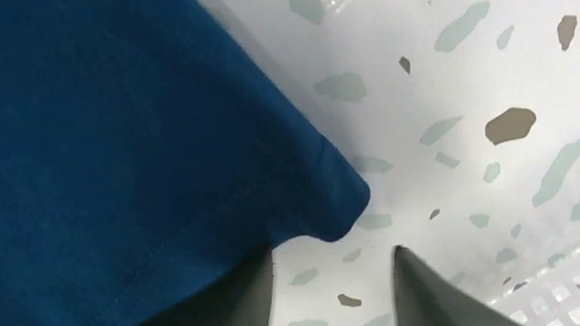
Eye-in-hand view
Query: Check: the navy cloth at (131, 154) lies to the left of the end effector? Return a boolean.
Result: true
